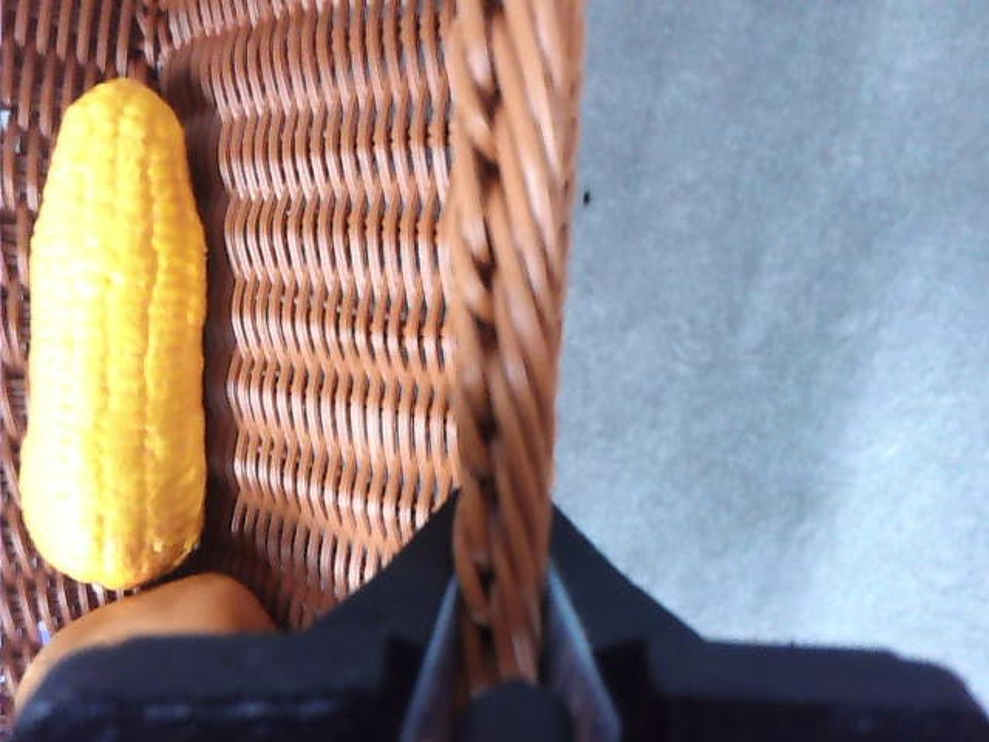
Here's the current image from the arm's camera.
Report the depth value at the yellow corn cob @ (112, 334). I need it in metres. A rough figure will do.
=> 0.19 m
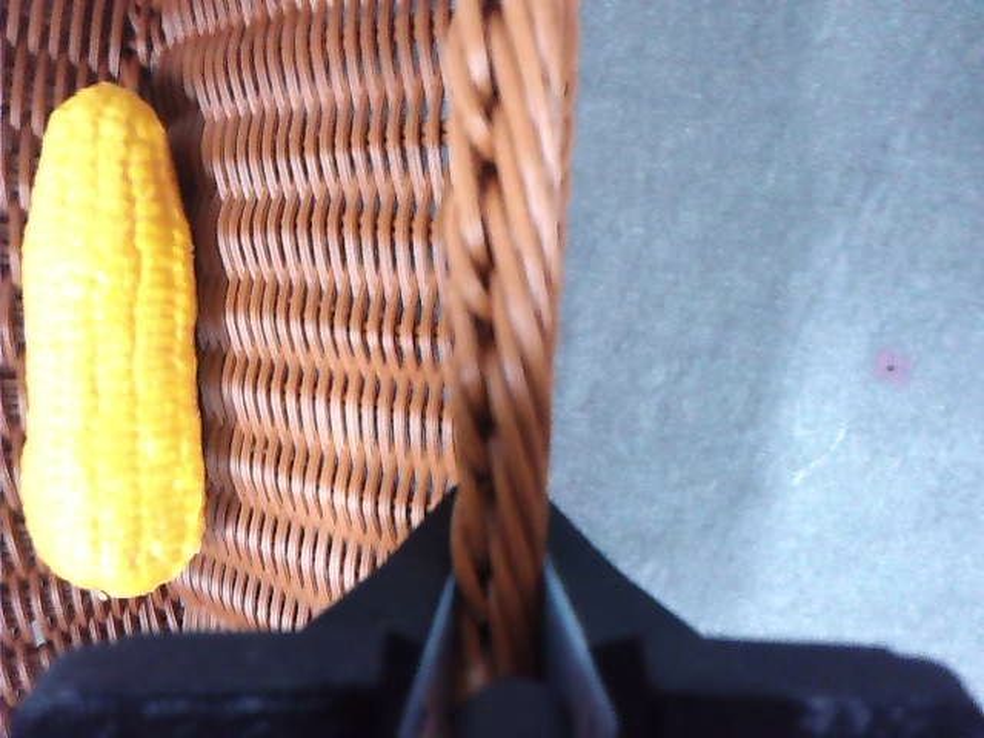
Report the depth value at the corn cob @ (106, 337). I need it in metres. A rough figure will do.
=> 0.19 m
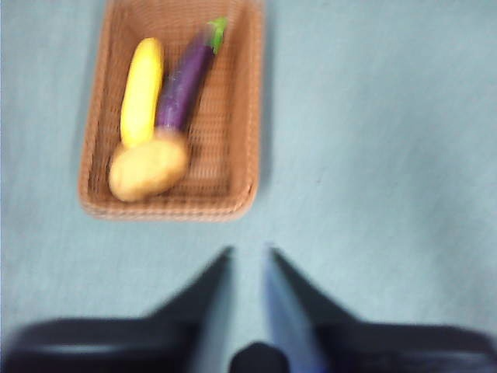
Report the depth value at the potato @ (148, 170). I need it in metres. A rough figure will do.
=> 0.38 m
